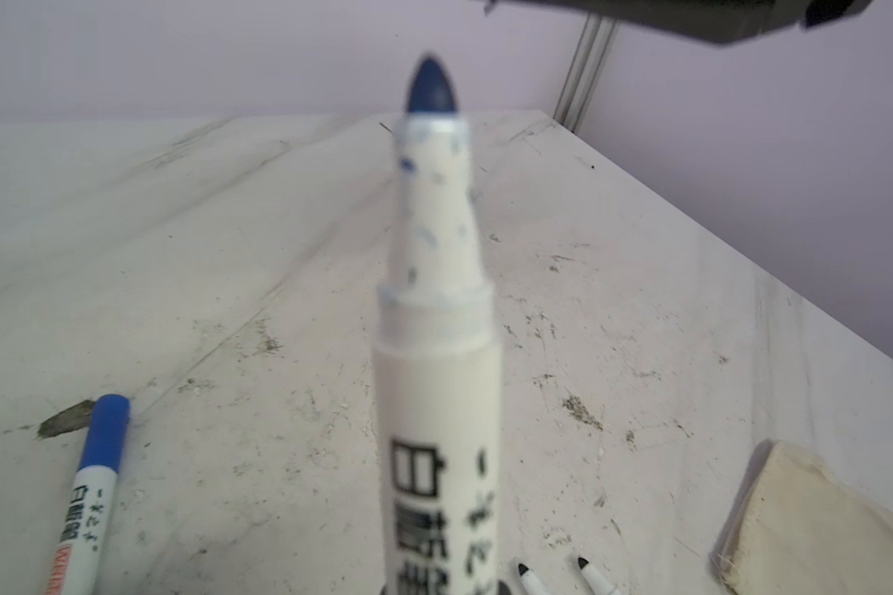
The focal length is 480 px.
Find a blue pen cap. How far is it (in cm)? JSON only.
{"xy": [103, 442], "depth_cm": 19.7}
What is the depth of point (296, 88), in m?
0.45
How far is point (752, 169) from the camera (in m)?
0.54
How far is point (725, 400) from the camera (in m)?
0.34
